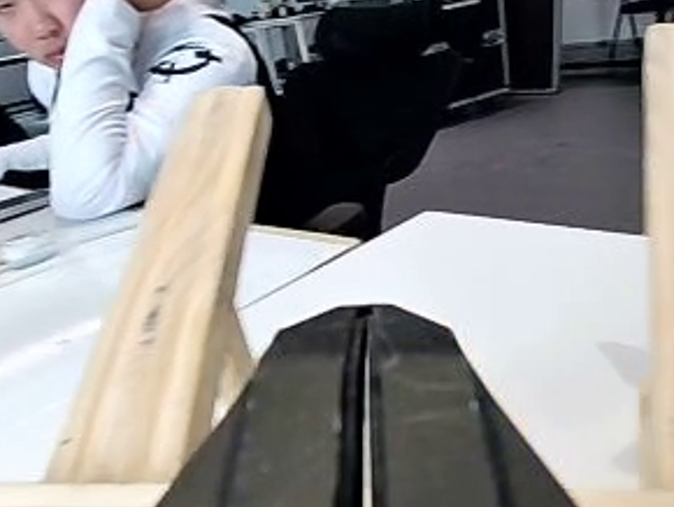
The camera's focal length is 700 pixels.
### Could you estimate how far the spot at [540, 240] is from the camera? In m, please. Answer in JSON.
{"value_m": 0.592}

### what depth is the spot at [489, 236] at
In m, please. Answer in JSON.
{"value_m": 0.617}

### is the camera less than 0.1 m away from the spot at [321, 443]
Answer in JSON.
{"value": true}

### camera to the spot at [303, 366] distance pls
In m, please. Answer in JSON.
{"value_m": 0.076}

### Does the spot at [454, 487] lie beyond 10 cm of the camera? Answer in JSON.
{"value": false}

